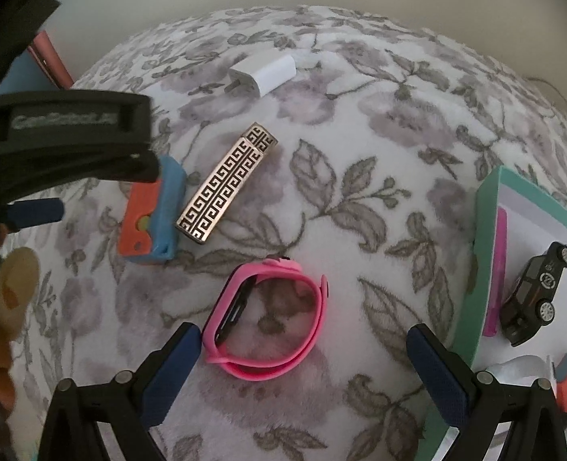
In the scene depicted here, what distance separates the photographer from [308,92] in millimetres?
185

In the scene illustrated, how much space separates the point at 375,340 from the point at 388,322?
0.011m

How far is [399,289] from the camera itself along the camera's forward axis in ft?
0.383

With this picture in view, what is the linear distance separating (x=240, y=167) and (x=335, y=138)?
69mm

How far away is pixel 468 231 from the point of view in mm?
122

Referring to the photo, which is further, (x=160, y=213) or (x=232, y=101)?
(x=232, y=101)

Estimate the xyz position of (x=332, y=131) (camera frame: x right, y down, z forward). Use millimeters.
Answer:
(33, -70, 163)

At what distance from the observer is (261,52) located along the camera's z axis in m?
0.183

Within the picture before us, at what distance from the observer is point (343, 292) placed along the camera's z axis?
0.396ft

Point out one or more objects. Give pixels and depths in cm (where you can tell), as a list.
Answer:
- teal box (484, 258): 9.4 cm
- toy car (532, 294)
- patterned bar (225, 192): 13.8 cm
- pink watch (269, 326): 11.9 cm

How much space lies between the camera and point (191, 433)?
0.098 m

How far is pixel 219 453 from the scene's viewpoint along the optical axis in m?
0.092

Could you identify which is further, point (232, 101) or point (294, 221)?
point (232, 101)

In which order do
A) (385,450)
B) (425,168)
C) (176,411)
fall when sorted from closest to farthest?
(385,450), (176,411), (425,168)

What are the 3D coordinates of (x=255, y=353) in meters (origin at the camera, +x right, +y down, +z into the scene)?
(-0.015, 0.062, 0.114)

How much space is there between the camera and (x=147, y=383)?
6.1cm

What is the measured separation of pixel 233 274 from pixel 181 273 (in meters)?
0.035

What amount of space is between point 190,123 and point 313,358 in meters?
0.199
